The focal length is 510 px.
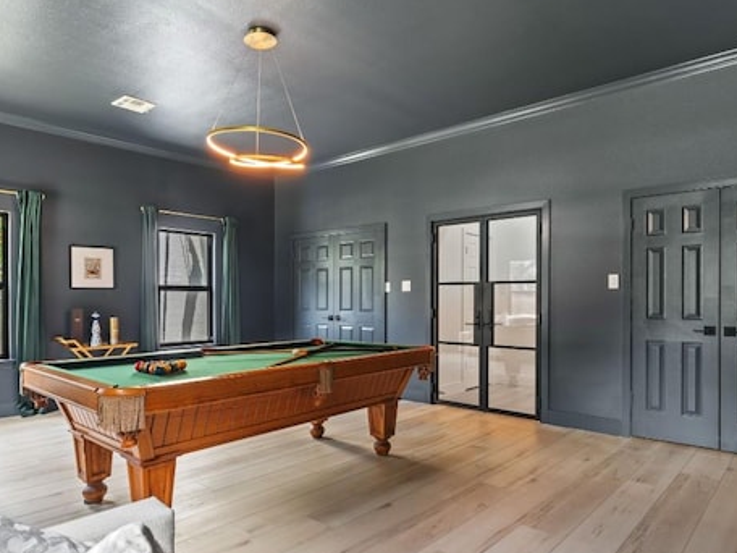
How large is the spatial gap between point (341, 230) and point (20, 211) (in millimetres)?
3504

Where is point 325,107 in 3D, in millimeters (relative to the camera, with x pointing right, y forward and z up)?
(-410, 4891, 1574)

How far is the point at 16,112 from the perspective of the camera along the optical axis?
15.8 feet

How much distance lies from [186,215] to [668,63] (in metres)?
5.14

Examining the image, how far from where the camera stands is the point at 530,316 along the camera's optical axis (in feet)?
16.5

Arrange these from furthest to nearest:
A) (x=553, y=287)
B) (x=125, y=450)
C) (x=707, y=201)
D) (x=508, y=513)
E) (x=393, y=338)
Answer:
(x=393, y=338)
(x=553, y=287)
(x=707, y=201)
(x=508, y=513)
(x=125, y=450)

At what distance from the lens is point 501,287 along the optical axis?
5227 millimetres

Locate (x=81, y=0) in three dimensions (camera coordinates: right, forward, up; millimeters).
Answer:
(-1714, 3077, 1638)

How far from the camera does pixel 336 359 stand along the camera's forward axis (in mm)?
3291

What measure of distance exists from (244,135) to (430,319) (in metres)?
2.86

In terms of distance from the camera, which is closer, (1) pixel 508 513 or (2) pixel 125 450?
(2) pixel 125 450

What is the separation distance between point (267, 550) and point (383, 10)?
123 inches

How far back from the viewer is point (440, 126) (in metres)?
5.48

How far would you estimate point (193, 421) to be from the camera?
2447mm

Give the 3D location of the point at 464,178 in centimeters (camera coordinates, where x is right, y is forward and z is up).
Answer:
(100, 552, 102)

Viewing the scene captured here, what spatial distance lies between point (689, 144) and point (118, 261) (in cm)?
561

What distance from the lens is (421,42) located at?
369 cm

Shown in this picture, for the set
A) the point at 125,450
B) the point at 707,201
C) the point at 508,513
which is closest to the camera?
the point at 125,450

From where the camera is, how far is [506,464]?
3.60 metres

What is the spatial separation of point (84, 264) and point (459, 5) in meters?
4.50

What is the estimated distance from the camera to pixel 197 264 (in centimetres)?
661
